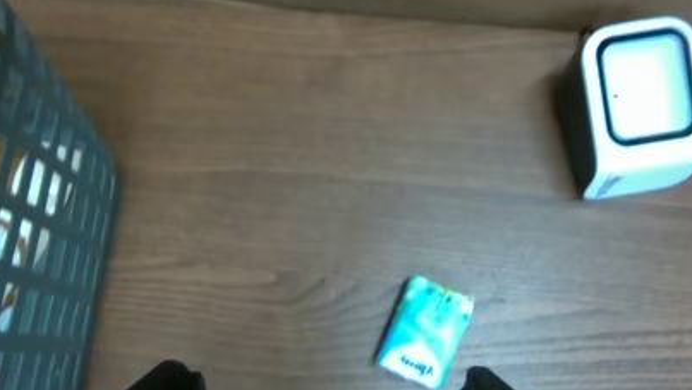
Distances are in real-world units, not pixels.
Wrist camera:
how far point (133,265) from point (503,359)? They're about 31.6cm apart.
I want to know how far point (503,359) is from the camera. Looks like 44.5cm.
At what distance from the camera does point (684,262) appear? Maybe 46.4cm.
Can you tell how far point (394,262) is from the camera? Close to 46.9cm.
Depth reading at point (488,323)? Roughly 45.3cm.
